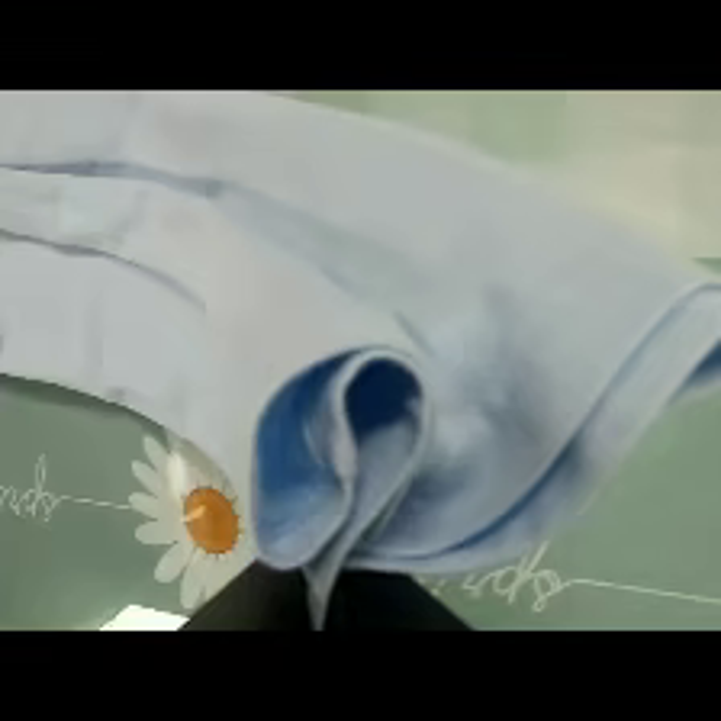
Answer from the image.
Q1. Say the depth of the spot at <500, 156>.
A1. 303 millimeters.

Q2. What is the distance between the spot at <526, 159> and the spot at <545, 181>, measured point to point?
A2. 12 millimeters.

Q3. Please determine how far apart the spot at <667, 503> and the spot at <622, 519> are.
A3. 19 millimeters.

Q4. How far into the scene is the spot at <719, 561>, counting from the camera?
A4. 290 millimeters.

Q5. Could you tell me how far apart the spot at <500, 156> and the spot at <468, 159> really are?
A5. 14 millimeters.

